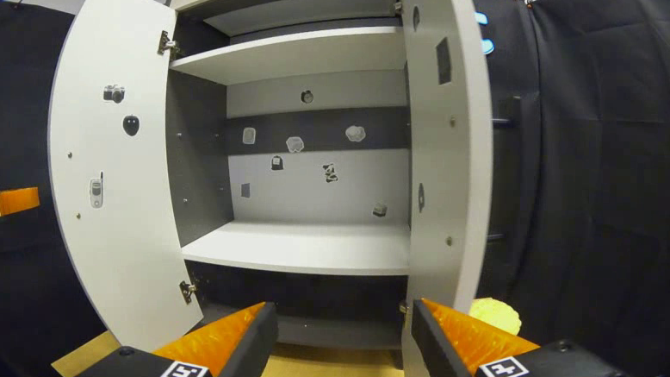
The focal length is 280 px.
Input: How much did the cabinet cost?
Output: Can't tell from the photo.
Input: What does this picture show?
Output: An open white and dark grey cabinet with small stickers on its back and doors, seen between two orange-padded gripper fingers.
Input: Please tell me the depth of the back panel at (315, 184) as seen from the camera. [centimeters] Roughly is fine. Leave out the unit.
Output: 70
Input: What's the z-distance of the spot at pixel (372, 141) from the camera? [centimeters] Roughly is fine. Leave out the unit.
Output: 65
